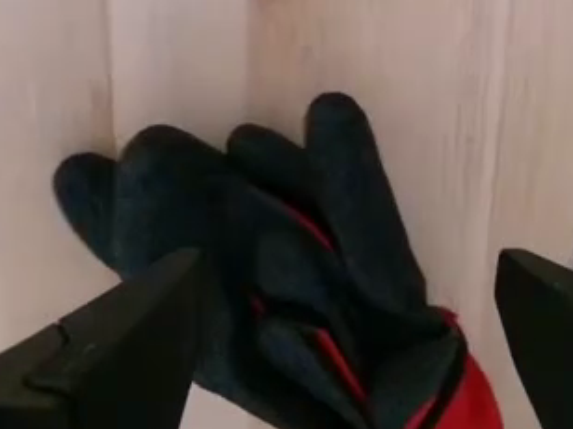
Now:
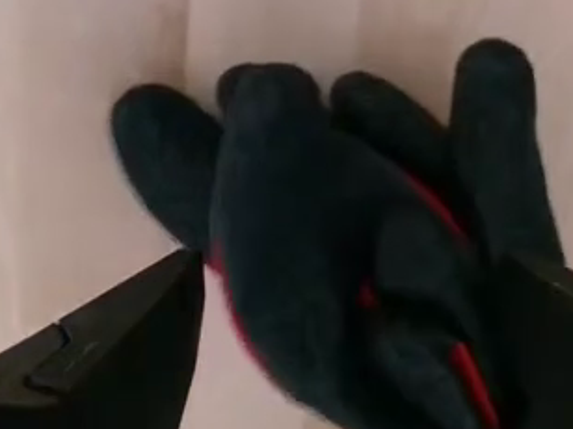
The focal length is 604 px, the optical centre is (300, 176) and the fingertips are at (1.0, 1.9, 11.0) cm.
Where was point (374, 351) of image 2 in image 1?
[260, 343]
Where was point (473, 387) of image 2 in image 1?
[337, 364]
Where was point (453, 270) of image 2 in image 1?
[316, 276]
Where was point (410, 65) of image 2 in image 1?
[291, 114]
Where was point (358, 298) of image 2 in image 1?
[248, 304]
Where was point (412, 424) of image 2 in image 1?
[295, 399]
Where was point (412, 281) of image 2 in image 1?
[283, 287]
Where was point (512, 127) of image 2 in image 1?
[347, 161]
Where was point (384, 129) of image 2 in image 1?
[264, 168]
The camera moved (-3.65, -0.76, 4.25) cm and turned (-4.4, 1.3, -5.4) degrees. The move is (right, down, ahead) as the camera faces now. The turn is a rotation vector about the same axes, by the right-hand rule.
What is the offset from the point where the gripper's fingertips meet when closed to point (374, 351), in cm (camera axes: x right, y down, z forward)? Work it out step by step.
Match in image 1: (260, 343)
Lens distortion: small
With the camera's turn undone = (260, 343) rotated by (4.4, -1.3, 5.4) degrees = (234, 289)
Parallax in x = 234 − 374 = -140 px
Pixels from centre = 234 − 300 = -66 px
Depth = (focal length × move right − pixels from centre × move ahead) ÷ parallax = (604 × (-3.65) − (-66) × 4.25) ÷ (-140) = (-2204.6 − (-280.5)) ÷ (-140) = -1924.1 ÷ (-140) = 13.7 cm
Right of the camera = (x − centre x) × depth ÷ focal length = (374 − 300) × 13.7 ÷ 604 = 1.7 cm
Down from the camera = (y − centre y) × depth ÷ focal length = (351 − 176) × 13.7 ÷ 604 = 4.0 cm
From the fingertips = (right, down, depth) − fingertips = (1.7, 4.0, 13.7) − (1.0, 1.9, 11.0) = (0.7, 2.1, 2.7) cm
Between the fingers? no
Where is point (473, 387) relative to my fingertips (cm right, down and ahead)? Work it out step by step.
Match in image 1: (337, 364)
Lens distortion: small
With the camera's turn undone = (337, 364) rotated by (4.4, -1.3, 5.4) degrees = (307, 316)
Parallax in x = 307 − 473 = -166 px
Pixels from centre = 307 − 300 = 7 px
Depth = (focal length × move right − pixels from centre × move ahead) ÷ parallax = (604 × (-3.65) − 7 × 4.25) ÷ (-166) = (-2204.6 − 29.75) ÷ (-166) = -2234.35 ÷ (-166) = 13.5 cm
Right of the camera = (x − centre x) × depth ÷ focal length = (473 − 300) × 13.5 ÷ 604 = 3.9 cm
Down from the camera = (y − centre y) × depth ÷ focal length = (387 − 176) × 13.5 ÷ 604 = 4.7 cm
From the fingertips = (right, down, depth) − fingertips = (3.9, 4.7, 13.5) − (1.0, 1.9, 11.0) = (2.9, 2.8, 2.5) cm
Between the fingers? no
